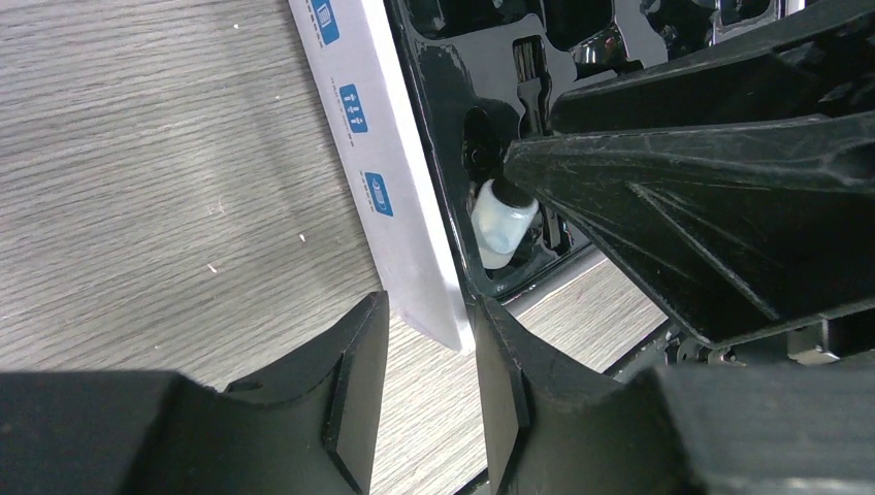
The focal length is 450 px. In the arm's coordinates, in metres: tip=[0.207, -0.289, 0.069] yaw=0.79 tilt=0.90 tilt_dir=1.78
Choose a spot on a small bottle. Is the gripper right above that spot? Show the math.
Small bottle: at (506, 206)
Where the gripper would land: (425, 302)
Offset right in the picture ~ 0.028 m
Offset up in the picture ~ 0.032 m
Picture right, in the arm's axes = (cos(yaw), sin(yaw)) = (cos(0.79), sin(0.79)) = (0.704, 0.710)
Picture up, in the arm's axes = (-sin(yaw), cos(yaw)) = (-0.710, 0.704)
Move = offset right * picture right + offset up * picture up = 0.028 * (0.704, 0.710) + 0.032 * (-0.710, 0.704) = (-0.003, 0.042) m
New position = tip + move = (0.207, -0.289) + (-0.003, 0.042) = (0.204, -0.247) m
Length of the move = sqrt((-0.003)**2 + 0.042**2) = 0.042 m
Lined up (within 0.02 m)? 0.042 >= 0.02, so no
